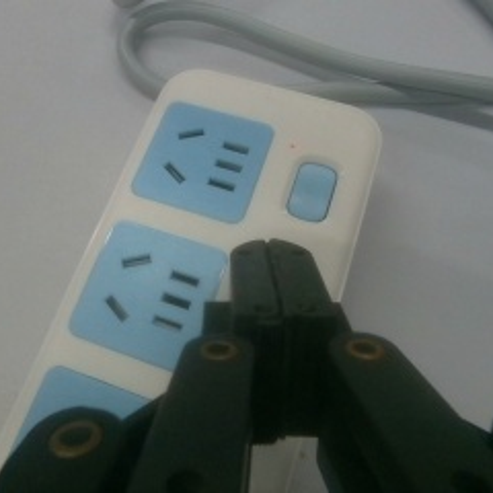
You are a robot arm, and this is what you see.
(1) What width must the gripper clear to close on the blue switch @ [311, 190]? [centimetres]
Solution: It measures about 1.1 centimetres.
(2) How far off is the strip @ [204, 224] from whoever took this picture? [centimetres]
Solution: It's roughly 12.3 centimetres from the lens.
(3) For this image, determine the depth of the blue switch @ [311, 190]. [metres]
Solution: Its depth is about 0.125 metres.
